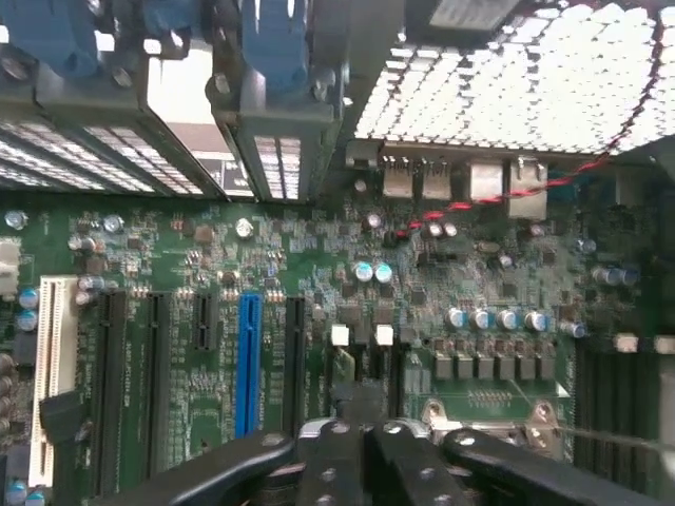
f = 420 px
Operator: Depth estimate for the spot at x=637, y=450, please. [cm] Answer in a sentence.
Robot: The z-distance from the camera to the spot at x=637, y=450 is 20.7 cm.
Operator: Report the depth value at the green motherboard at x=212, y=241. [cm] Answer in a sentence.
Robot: From where the picture was taken, the green motherboard at x=212, y=241 is about 19.3 cm away.
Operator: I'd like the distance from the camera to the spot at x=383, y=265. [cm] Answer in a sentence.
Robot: The distance from the camera to the spot at x=383, y=265 is 19.3 cm.
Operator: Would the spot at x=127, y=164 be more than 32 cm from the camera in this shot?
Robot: no
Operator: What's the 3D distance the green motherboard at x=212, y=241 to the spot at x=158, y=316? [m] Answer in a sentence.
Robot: The distance of the green motherboard at x=212, y=241 from the spot at x=158, y=316 is about 0.041 m.
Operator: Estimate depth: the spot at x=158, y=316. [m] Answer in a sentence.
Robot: The z-distance from the camera to the spot at x=158, y=316 is 0.181 m.
